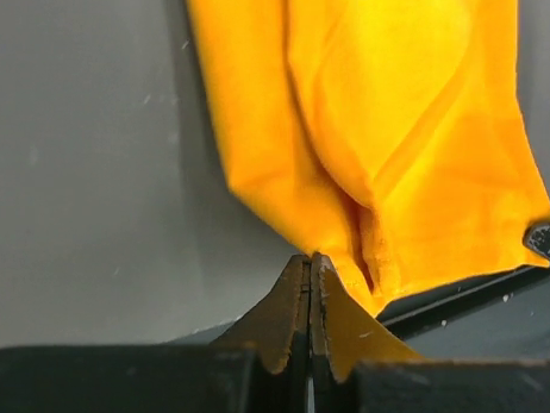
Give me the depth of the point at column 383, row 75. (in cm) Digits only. 19.1
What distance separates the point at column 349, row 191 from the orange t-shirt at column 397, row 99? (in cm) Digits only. 4.7
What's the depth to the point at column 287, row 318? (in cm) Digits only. 9.3
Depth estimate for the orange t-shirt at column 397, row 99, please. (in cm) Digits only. 19.7
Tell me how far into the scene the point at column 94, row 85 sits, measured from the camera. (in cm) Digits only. 15.5
